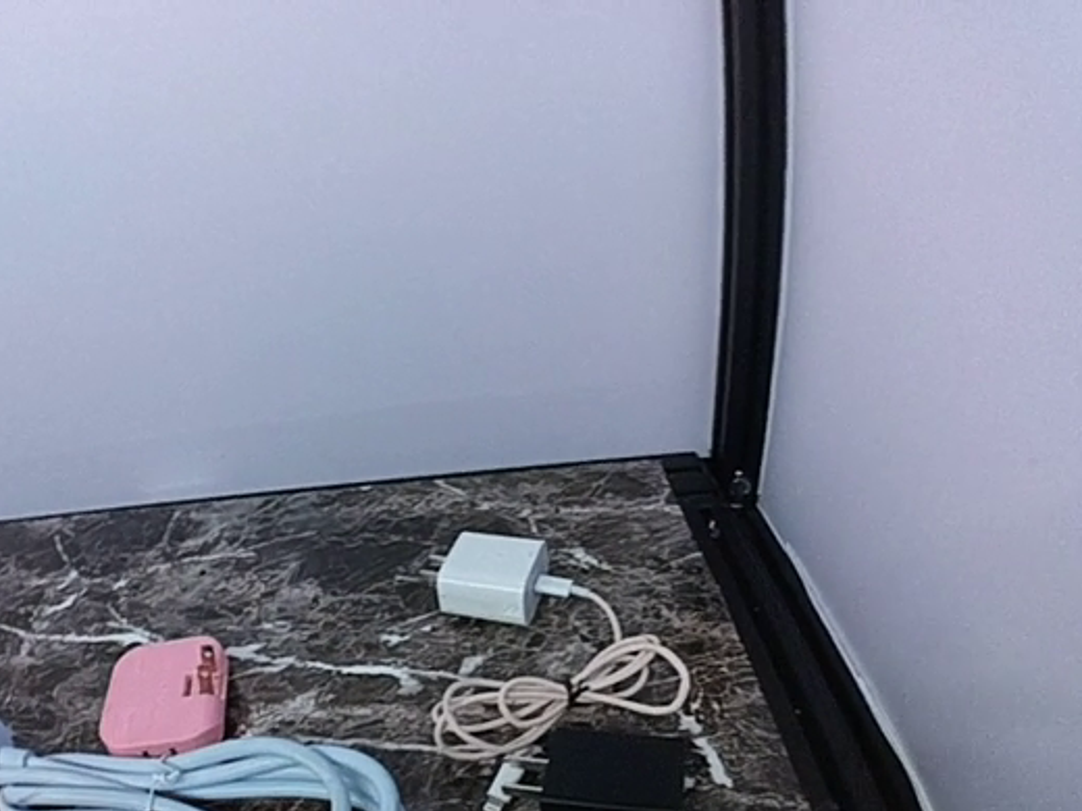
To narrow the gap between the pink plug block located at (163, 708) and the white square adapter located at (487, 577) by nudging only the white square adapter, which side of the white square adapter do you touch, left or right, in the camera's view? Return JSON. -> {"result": "right"}
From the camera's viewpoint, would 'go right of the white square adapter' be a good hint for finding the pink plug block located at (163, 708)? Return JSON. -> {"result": "no"}
